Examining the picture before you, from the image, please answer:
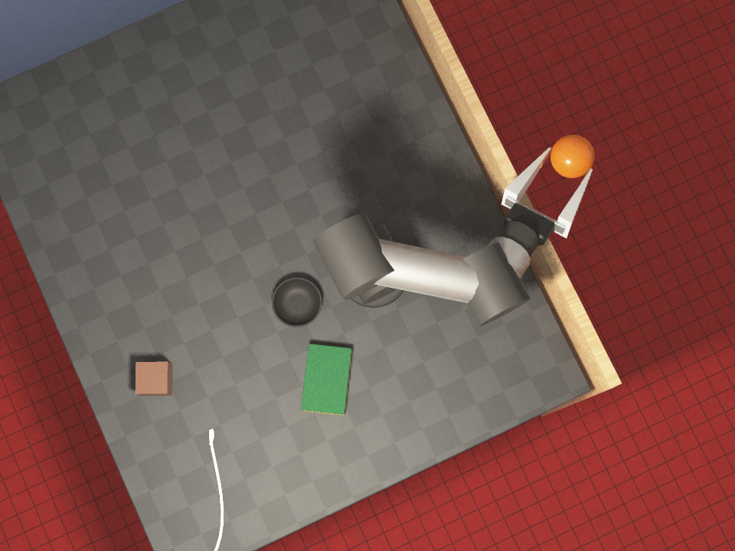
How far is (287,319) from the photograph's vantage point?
2.164 metres

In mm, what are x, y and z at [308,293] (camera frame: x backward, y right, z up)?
(-2176, -101, -31)

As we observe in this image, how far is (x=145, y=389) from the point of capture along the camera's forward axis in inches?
82.83

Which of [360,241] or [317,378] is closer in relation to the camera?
[360,241]

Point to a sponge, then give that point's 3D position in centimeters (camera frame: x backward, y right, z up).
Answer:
[326, 379], at (-212.9, -6.9, -17.5)

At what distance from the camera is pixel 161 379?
2106 mm

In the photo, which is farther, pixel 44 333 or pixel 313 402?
pixel 44 333

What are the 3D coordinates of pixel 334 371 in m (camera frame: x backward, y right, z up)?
(-2.131, -0.056, -0.161)

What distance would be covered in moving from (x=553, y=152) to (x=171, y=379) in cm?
74.3

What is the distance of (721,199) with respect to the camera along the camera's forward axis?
2.989 m

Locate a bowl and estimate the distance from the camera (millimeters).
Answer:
(296,302), 2175 millimeters

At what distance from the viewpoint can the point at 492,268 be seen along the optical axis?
1949 mm

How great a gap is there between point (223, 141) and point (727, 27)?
1438mm

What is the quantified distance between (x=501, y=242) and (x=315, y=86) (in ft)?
1.585

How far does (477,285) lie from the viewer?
1.950 m

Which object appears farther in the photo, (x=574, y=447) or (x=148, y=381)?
(x=574, y=447)

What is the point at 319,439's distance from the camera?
2141mm

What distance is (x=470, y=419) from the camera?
2.145 meters

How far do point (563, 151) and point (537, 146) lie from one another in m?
0.945
